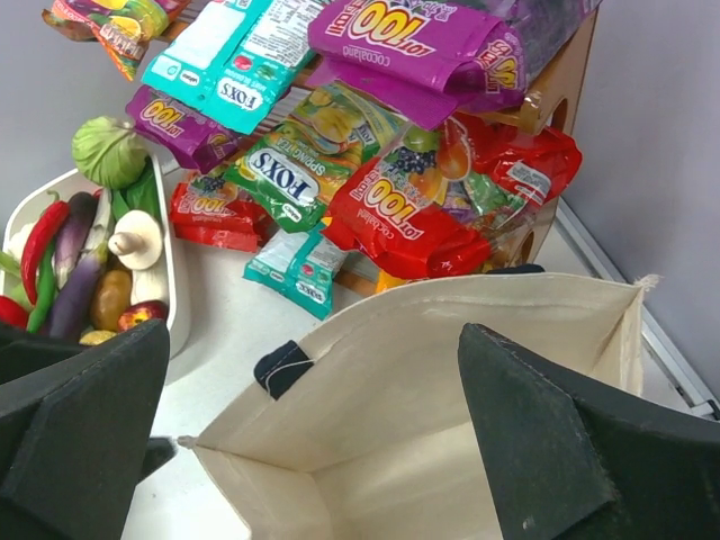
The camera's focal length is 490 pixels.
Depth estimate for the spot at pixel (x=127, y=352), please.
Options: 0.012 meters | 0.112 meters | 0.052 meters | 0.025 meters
0.112 meters
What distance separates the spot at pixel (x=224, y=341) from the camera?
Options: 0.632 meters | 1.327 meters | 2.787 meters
0.632 meters
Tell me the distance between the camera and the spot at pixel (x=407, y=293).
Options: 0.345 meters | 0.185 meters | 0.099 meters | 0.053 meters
0.345 meters
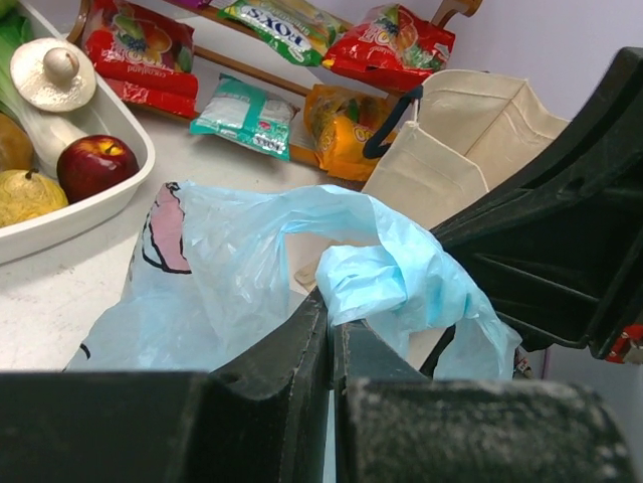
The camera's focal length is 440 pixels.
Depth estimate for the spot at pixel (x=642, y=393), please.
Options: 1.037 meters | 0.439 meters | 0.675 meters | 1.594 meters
0.675 meters
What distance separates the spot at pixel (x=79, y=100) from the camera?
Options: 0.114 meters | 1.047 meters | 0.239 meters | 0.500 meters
0.500 meters
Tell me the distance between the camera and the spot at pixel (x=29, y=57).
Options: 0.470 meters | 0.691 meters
0.470 meters
